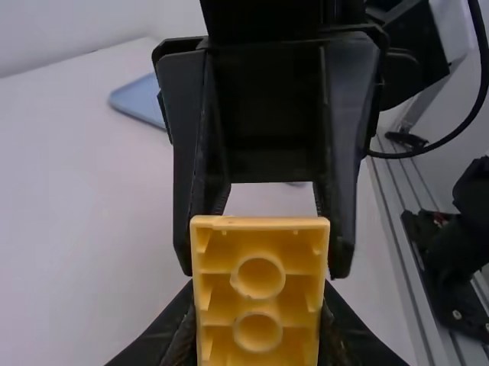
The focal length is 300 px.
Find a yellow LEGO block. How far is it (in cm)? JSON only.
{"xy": [257, 304], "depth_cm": 7.3}
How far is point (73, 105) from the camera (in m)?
0.48
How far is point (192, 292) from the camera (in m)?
0.08
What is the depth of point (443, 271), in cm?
38.6
